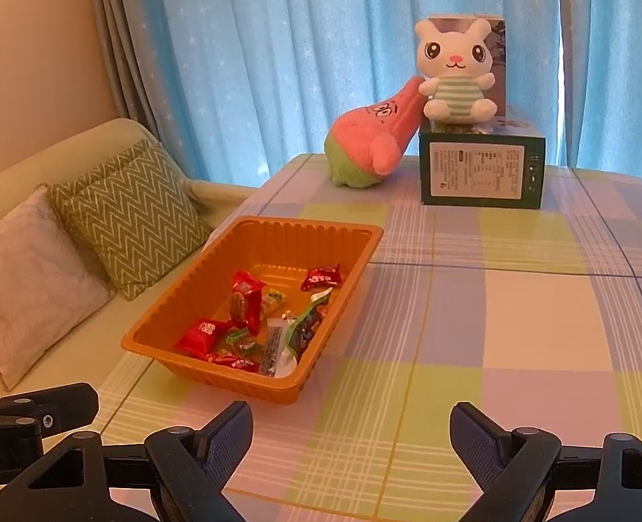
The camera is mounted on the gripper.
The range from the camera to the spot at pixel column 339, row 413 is 38.8 centimeters.
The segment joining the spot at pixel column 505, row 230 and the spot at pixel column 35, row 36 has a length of 167.6 centimeters.
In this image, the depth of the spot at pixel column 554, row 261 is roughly 53.4 centimeters.
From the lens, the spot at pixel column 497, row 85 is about 67.7 centimeters away.
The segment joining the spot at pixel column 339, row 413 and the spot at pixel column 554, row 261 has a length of 36.9 centimeters.
